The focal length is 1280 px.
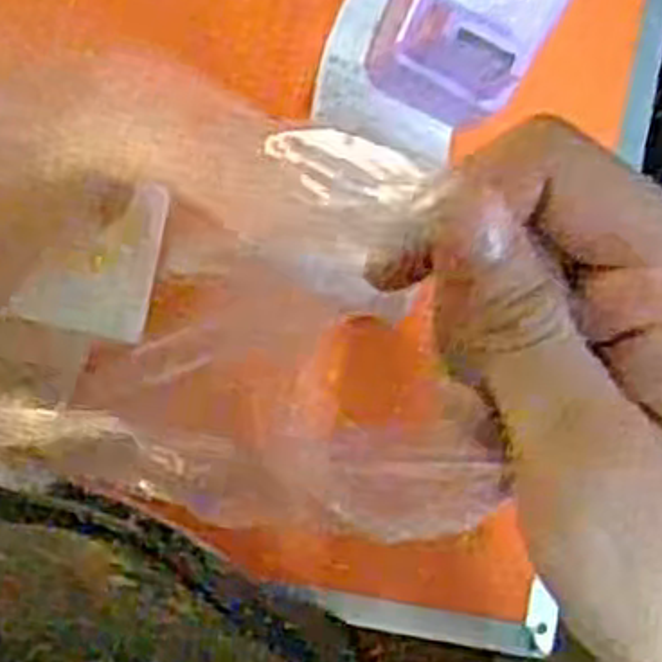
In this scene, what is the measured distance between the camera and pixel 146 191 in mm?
539

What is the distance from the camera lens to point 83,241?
52.3 centimetres

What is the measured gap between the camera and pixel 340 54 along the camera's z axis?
668mm

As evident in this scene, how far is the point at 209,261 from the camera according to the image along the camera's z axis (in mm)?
536

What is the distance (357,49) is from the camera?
2.180 ft

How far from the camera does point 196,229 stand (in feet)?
1.772

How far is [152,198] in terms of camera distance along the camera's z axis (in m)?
0.538
